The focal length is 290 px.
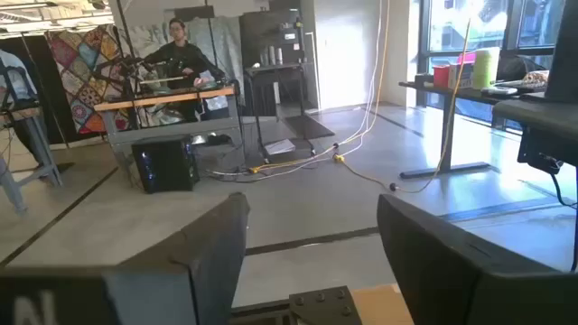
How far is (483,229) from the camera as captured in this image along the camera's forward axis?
5.691 ft

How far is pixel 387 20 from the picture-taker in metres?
4.783

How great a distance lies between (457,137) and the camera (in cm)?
317.2

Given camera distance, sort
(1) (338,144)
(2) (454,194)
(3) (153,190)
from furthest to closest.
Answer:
(1) (338,144)
(3) (153,190)
(2) (454,194)

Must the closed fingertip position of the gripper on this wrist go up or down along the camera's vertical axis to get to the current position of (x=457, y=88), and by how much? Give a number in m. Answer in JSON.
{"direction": "up", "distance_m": 0.446}

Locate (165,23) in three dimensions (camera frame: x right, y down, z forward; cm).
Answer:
(-149.3, -167.8, 355.2)

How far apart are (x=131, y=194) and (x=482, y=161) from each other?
3.237 metres

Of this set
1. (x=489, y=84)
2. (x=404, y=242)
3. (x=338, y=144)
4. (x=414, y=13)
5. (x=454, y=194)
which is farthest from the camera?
(x=414, y=13)

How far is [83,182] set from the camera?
10.663ft

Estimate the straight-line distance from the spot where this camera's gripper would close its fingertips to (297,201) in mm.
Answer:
2257

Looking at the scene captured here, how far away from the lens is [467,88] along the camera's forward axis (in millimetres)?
1703

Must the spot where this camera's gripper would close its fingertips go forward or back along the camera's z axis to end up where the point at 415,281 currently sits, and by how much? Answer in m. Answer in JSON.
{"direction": "back", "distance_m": 0.028}

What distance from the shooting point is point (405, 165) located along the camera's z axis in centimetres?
274.8

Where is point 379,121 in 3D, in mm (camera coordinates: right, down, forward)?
(1312, -576, 4255)

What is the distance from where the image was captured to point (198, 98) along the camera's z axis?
2.784m

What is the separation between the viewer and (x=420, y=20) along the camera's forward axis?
14.917ft

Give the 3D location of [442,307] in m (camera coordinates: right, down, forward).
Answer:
(0.037, 0.035, 0.070)

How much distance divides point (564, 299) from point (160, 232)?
235.2 centimetres

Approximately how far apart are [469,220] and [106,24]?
14.819 feet

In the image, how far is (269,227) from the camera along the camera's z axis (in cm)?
205.6

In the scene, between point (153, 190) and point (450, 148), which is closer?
point (450, 148)

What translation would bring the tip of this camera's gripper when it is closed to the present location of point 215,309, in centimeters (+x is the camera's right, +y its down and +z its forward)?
(-2.9, 2.0, -3.4)

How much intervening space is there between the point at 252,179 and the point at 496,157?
7.287 feet

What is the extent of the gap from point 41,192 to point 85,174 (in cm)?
48.6

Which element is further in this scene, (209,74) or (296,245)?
(209,74)

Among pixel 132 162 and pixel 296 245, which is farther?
pixel 132 162

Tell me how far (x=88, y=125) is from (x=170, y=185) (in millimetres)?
2289
